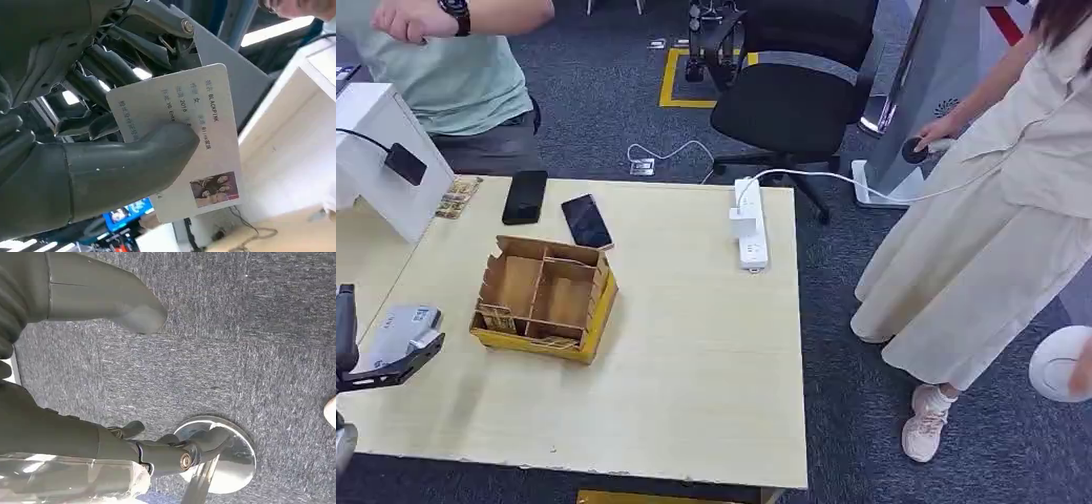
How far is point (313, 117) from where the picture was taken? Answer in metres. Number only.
0.522
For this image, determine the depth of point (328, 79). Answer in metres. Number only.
0.268
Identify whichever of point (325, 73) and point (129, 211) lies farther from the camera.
point (129, 211)
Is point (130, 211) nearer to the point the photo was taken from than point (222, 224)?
no
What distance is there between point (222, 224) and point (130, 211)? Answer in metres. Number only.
3.585
